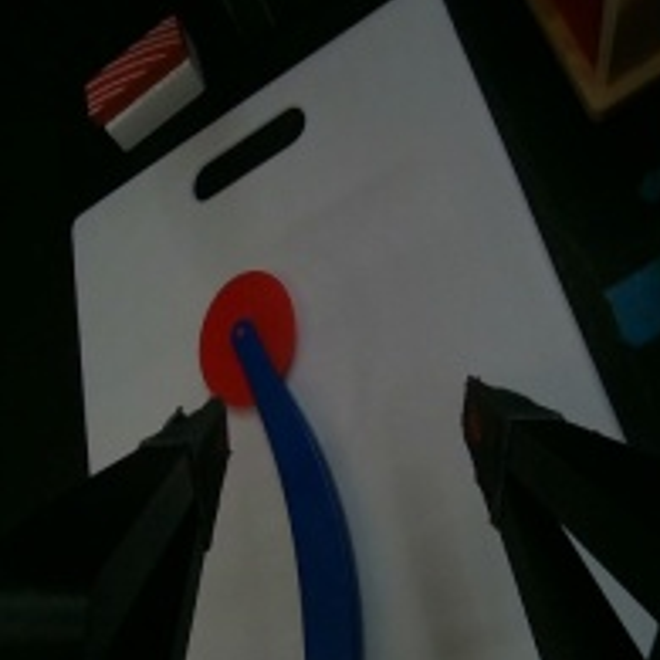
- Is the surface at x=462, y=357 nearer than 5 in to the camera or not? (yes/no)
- No
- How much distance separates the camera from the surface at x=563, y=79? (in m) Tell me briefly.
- The surface at x=563, y=79 has a depth from the camera of 0.291 m.
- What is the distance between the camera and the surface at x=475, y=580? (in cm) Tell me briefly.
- The surface at x=475, y=580 is at a depth of 23.1 cm.
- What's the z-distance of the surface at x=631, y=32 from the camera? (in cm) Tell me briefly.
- The z-distance from the camera to the surface at x=631, y=32 is 24.2 cm.
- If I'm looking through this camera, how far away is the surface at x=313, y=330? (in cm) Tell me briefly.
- The surface at x=313, y=330 is at a depth of 29.4 cm.
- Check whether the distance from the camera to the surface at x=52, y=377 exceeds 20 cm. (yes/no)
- Yes
